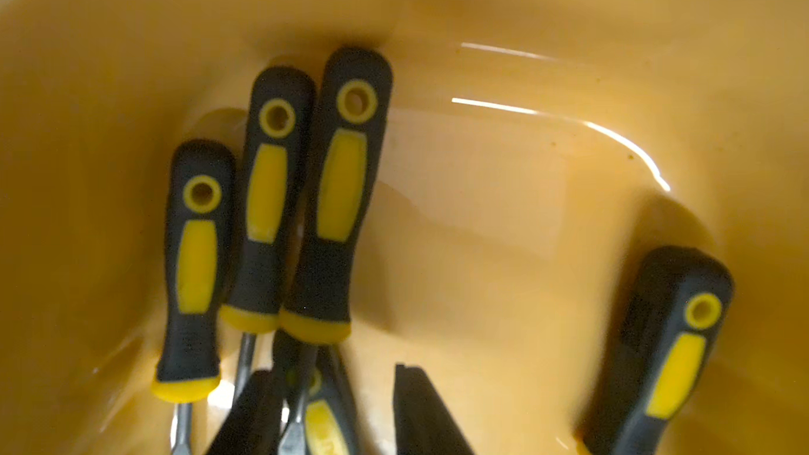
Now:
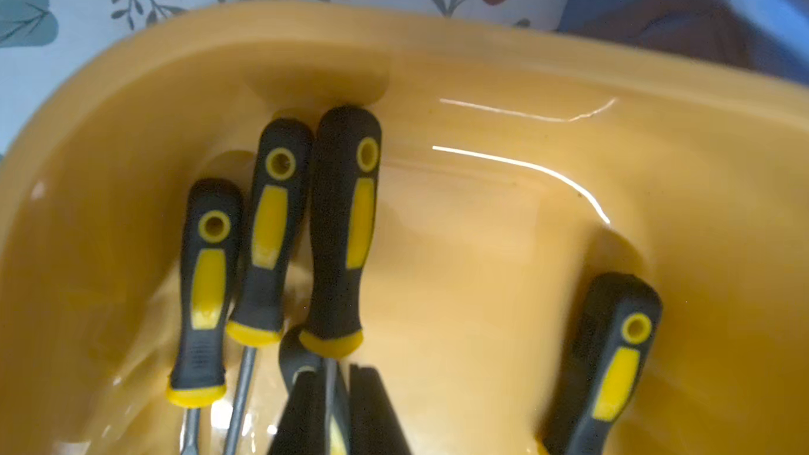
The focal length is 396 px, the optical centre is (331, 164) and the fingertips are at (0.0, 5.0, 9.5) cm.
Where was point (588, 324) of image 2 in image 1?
[642, 307]
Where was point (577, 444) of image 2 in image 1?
[625, 444]
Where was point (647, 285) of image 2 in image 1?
[715, 261]
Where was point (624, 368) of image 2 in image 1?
[686, 357]
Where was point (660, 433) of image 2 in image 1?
[731, 435]
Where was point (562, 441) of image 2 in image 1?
[608, 440]
